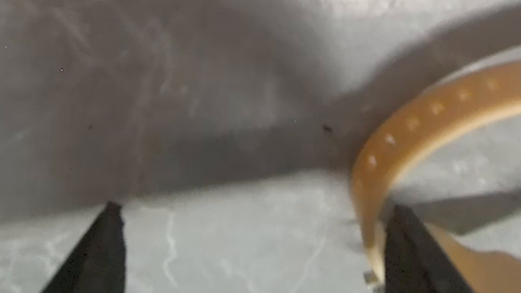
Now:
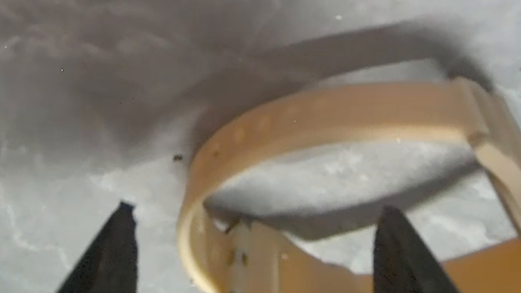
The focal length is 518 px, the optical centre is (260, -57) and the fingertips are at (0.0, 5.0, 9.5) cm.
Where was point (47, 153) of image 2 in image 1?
[205, 99]
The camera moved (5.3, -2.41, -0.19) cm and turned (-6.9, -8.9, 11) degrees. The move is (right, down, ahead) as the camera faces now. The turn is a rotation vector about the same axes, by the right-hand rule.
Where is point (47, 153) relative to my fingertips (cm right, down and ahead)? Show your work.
Same point in image 1: (205, 99)
Lens distortion: small
Without the rotation = (205, 99) rotated by (6.9, 8.9, -11) degrees = (310, 33)
Parallax in x = 310 - 47 = 263 px
Pixels from centre = 310 - 260 = 50 px
Depth = (focal length · move right - pixels from centre · move ahead) / parallax = (518 · 5.3 - 50 · (-0.19)) / 263 = (2745.4 - (-9.5)) / 263 = 2754.9 / 263 = 10.5 cm
Right of the camera ≈ -4.3 cm
Down from the camera ≈ 4.0 cm
Offset = (right, down, depth) - fingertips = (-4.3, 4.0, 10.5) - (0.0, 5.0, 9.5) = (-4.3, -1.0, 1.0) cm
Would the fingertips close on that exact spot? maybe
